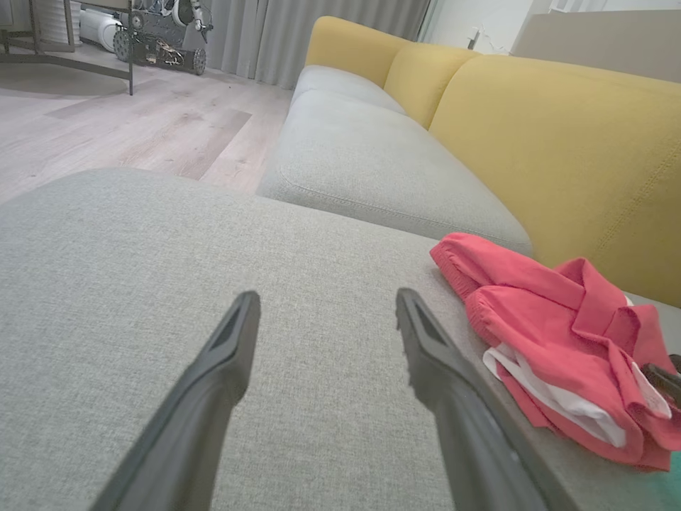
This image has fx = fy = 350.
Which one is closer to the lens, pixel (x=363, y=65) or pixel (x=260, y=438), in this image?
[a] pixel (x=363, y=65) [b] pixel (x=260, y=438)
b
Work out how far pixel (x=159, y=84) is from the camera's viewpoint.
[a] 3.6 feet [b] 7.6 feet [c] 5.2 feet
b
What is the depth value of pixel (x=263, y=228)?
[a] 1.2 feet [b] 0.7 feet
a
